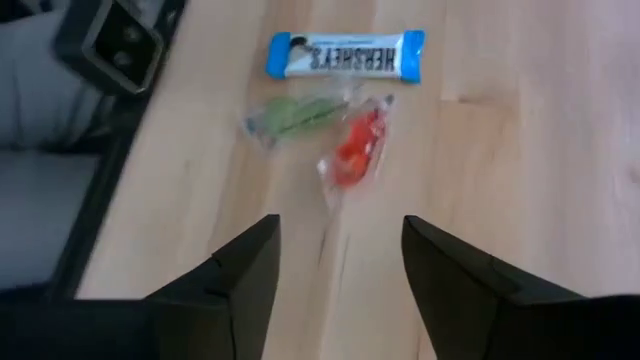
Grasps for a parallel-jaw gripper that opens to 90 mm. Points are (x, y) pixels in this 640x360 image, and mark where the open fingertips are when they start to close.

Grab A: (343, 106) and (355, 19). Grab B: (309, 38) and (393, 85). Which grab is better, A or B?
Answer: A

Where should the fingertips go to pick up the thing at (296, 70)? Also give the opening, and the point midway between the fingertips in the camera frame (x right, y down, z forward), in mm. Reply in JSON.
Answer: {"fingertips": [[340, 95], [347, 29]], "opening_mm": 50, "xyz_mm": [16, -74, 203]}

